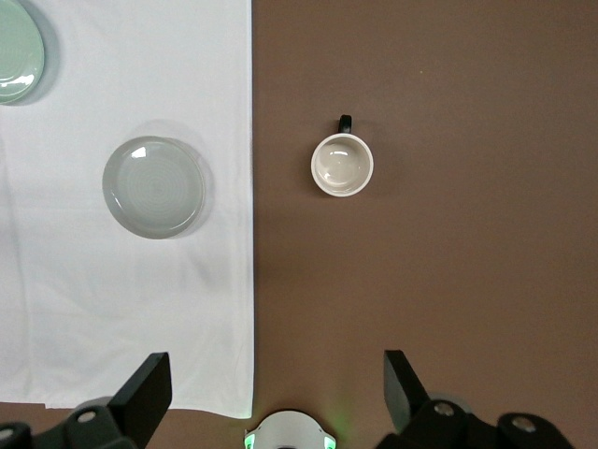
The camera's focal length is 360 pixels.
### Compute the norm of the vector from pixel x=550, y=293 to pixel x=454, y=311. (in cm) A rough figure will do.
18

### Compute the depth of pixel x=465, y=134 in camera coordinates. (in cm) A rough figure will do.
61

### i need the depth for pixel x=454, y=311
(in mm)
676

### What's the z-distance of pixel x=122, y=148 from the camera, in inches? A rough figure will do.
25

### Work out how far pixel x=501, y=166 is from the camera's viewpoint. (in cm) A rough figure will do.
62

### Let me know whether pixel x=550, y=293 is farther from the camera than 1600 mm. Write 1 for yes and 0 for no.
0

